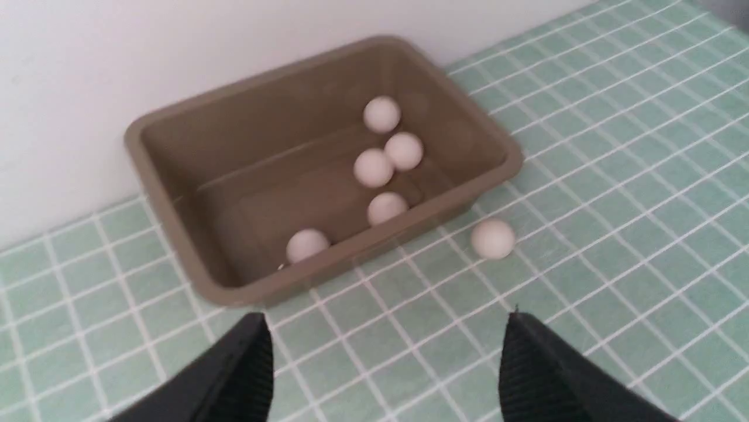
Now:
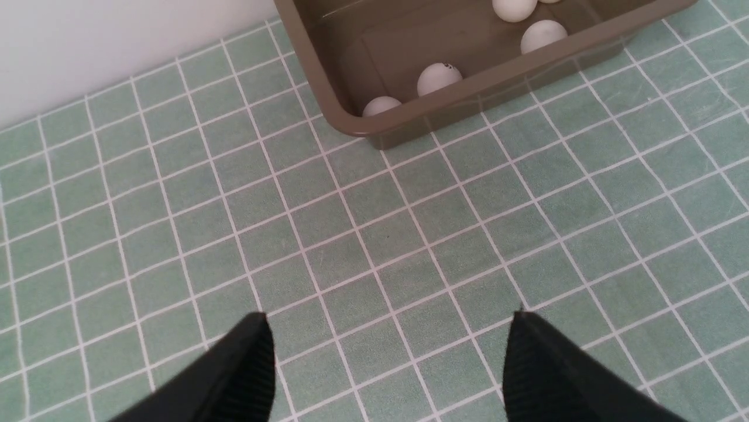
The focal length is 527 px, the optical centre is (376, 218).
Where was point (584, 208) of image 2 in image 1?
[458, 351]
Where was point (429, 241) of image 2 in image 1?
[315, 398]
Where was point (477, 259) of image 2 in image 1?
[363, 413]
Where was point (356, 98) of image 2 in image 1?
[233, 262]
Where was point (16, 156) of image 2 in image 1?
out of view
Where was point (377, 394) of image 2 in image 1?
out of view
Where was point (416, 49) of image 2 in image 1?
[293, 212]
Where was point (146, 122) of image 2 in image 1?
[9, 300]
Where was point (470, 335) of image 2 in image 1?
out of view
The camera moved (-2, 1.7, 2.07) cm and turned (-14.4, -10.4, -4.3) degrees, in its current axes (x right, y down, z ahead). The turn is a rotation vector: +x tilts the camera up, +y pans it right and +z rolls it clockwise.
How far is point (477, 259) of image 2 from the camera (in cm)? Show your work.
Same point in image 1: (363, 413)
Lens distortion: small
Corrected for the turn = (363, 413) rotated by (14.4, 10.4, 4.3) degrees = (449, 276)
Parallax in x = 449 - 477 = -28 px
Pixels from centre = 449 - 376 = 73 px
Depth = (focal length * move right - pixels from centre * move ahead) / parallax = (527 * (-2) - 73 * 2.07) / (-28) = (-1054 - 151.11) / (-28) = -1205.11 / (-28) = 43.0 cm
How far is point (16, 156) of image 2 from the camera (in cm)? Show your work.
Same point in image 1: out of view, so can't triangulate
Depth: about 50.2 cm
